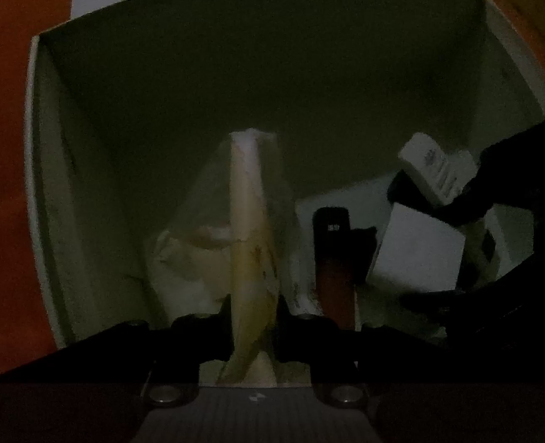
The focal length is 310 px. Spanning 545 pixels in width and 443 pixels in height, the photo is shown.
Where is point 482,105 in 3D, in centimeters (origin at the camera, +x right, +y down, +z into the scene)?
(19.8, -10.8, 22.4)

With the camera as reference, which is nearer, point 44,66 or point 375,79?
point 44,66

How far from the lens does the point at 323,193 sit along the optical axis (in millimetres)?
231

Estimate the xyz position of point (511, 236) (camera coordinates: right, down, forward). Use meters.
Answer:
(0.238, 0.014, 0.238)

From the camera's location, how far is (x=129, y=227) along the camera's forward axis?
19.7cm

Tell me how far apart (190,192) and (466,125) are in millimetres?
266

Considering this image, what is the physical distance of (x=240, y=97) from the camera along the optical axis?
22.1cm

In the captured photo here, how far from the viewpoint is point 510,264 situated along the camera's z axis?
239mm

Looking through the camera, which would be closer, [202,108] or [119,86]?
[119,86]

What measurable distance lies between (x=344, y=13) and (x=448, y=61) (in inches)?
5.71

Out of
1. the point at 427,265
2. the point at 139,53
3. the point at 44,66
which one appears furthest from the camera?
the point at 427,265

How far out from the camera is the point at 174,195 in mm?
209

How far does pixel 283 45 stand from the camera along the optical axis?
18.4 centimetres

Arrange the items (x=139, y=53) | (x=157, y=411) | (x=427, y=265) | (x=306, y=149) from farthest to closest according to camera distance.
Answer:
(x=306, y=149)
(x=427, y=265)
(x=139, y=53)
(x=157, y=411)

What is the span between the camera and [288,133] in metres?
0.239

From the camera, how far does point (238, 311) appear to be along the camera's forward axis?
0.103 metres

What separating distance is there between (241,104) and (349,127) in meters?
0.092

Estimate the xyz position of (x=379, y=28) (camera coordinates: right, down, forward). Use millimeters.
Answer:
(83, -145, 189)

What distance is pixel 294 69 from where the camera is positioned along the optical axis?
0.692 feet

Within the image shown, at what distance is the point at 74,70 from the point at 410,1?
229 mm

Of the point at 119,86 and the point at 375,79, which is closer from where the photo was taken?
the point at 119,86

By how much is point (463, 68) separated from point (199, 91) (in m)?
0.241

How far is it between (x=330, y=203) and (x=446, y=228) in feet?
0.291
